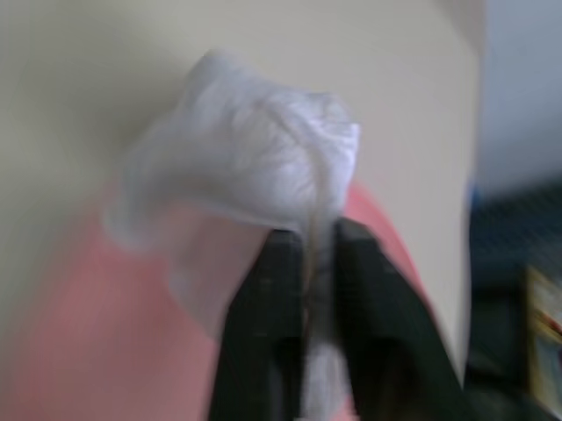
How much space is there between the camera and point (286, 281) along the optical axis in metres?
0.067

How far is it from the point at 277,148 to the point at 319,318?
4.6cm

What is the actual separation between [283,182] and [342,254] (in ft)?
0.088

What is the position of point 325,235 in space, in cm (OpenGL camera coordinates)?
(1.2, -0.6, -8.3)

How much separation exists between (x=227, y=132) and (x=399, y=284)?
0.069 metres

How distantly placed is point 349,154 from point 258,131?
27 mm

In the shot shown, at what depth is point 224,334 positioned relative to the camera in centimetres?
6.1

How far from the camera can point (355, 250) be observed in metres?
0.072

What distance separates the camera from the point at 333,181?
0.090m

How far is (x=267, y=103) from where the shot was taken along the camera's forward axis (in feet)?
0.346

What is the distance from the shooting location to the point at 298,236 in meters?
0.081

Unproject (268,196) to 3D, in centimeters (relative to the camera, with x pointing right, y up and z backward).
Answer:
(-0.2, 0.4, -9.1)

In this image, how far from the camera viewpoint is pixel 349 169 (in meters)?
0.096

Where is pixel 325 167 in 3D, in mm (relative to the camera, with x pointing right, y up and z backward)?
(13, 11, -92)

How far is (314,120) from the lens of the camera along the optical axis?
10.0 centimetres

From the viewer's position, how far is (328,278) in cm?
7.9
